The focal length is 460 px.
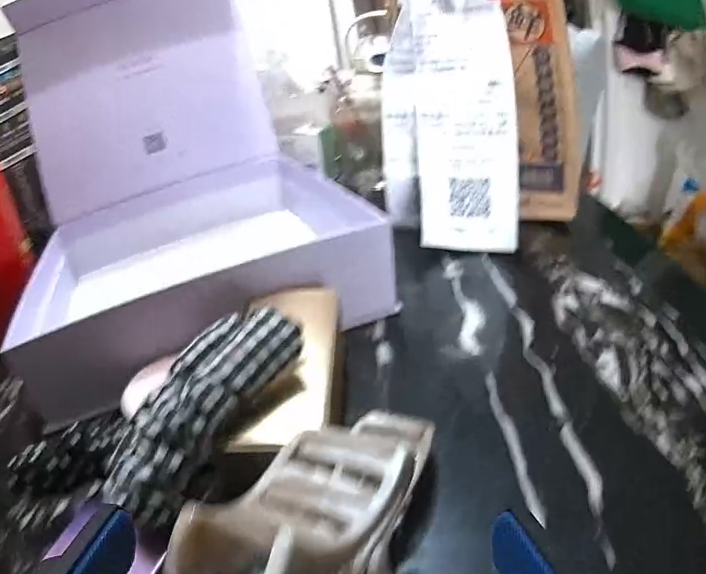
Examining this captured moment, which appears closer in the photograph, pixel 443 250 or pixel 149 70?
pixel 443 250

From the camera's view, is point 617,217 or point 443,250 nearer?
point 443,250

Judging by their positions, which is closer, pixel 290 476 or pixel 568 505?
pixel 290 476

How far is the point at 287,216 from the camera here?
431 mm

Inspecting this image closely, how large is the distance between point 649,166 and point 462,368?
215.8 cm

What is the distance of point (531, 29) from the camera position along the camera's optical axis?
1.013 ft

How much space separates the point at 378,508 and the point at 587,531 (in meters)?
0.10

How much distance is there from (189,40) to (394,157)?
24.0 cm

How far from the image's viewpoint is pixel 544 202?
0.37m

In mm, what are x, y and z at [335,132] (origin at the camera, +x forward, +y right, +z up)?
(487, -17, 171)

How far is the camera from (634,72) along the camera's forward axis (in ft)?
4.92

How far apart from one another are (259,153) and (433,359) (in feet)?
0.93

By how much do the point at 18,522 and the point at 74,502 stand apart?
1.39 inches

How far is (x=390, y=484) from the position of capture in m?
0.11

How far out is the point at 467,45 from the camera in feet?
1.08

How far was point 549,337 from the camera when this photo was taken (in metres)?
0.25

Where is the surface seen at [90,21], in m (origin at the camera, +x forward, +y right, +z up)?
(0.354, -0.249, 0.285)

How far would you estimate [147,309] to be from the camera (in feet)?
0.70

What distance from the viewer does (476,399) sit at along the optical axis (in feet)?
0.69

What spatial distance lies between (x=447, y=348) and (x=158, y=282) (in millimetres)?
234

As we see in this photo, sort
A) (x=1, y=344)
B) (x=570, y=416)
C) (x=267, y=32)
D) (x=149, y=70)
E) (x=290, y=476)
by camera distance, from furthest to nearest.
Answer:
(x=267, y=32), (x=149, y=70), (x=1, y=344), (x=570, y=416), (x=290, y=476)

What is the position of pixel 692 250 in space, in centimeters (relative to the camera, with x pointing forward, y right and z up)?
(148.0, 135.9, 22.2)

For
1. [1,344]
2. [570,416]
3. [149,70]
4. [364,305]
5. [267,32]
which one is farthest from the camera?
[267,32]
